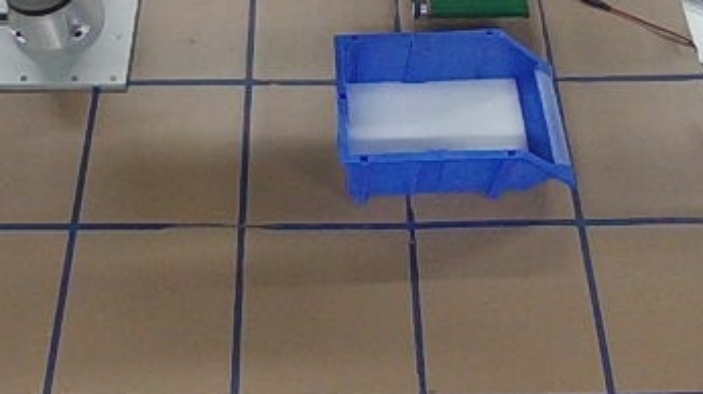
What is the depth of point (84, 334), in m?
0.991
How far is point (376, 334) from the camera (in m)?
0.988
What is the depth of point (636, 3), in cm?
124.9
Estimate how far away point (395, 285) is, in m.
1.021
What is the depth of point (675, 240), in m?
1.043
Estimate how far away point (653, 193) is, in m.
1.081
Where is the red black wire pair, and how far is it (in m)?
(588, 1), 1.256 m
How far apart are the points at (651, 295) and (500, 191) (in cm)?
23.8
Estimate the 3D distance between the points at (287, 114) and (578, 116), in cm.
44.4
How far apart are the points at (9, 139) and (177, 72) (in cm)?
27.2
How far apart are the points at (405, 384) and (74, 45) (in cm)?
71.5
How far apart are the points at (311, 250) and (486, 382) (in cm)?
28.5
